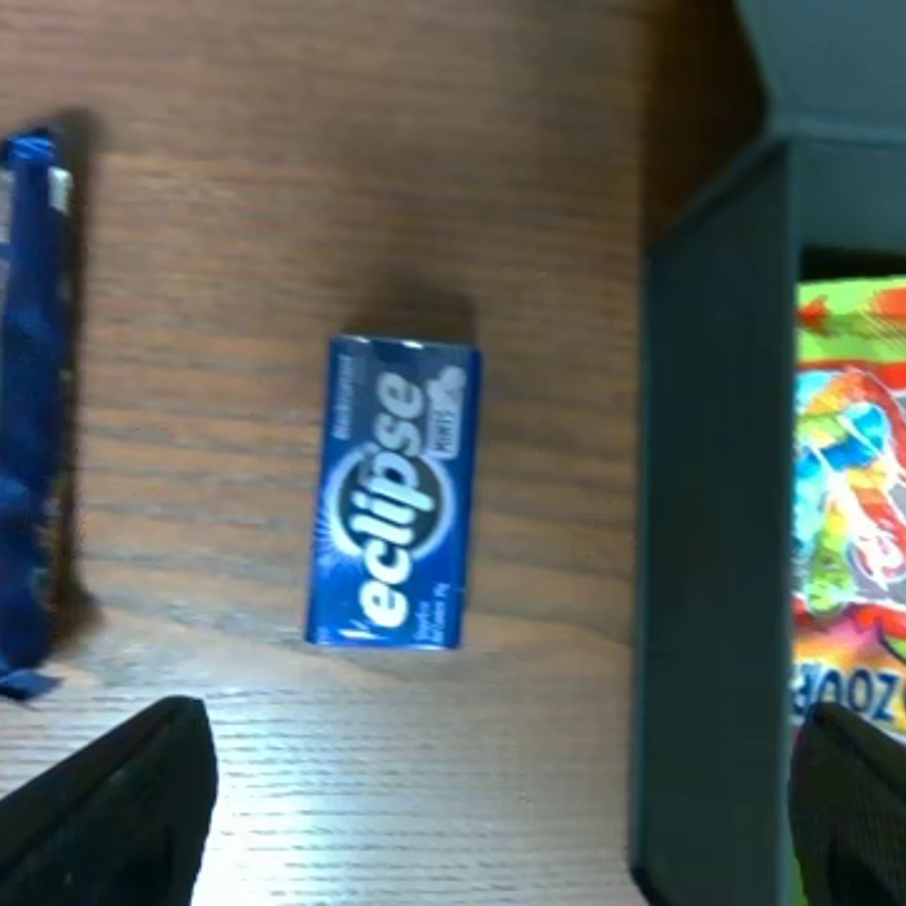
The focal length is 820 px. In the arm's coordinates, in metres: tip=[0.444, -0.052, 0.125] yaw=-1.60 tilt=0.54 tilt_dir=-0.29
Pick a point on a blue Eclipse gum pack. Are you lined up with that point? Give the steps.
Blue Eclipse gum pack: at (403, 386)
Going straight down, the gripper lands at: (423, 619)
Error right in the image: about -0.006 m
Error up in the image: about 0.058 m
Image right, in the arm's axes = (cos(yaw), sin(yaw)) = (cos(-1.60), sin(-1.60)) = (-0.029, -1.000)
Image up, in the arm's axes = (-sin(yaw), cos(yaw)) = (1.000, -0.029)
Move = error right * image right + error up * image up = -0.006 * (-0.029, -1.000) + 0.058 * (1.000, -0.029) = (0.058, 0.004) m
Goal = tip + move = (0.444, -0.052) + (0.058, 0.004) = (0.502, -0.048) m
Length of the move = sqrt(0.058^2 + 0.004^2) = 0.058 m
Lined up (within 0.02 m)? 0.058 >= 0.02, so no
